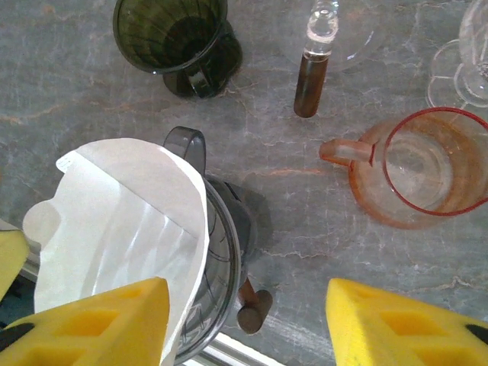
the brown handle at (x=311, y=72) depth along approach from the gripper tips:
18 cm.
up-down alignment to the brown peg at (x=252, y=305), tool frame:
11 cm down.
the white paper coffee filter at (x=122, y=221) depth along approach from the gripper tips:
7 cm.
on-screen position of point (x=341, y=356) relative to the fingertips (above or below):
Below.
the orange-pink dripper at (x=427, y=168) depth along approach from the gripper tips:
19 cm.
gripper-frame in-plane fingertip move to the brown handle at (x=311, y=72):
5 cm to the right / 5 cm up.
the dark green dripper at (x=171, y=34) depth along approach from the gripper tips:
28 cm.
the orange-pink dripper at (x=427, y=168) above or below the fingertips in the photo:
Above.
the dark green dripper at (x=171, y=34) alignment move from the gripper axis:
8 cm to the left / 7 cm up.
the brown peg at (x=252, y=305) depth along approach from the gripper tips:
9 cm.
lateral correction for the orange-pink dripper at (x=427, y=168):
Right.
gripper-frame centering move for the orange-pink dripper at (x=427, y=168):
17 cm to the right / 4 cm down.
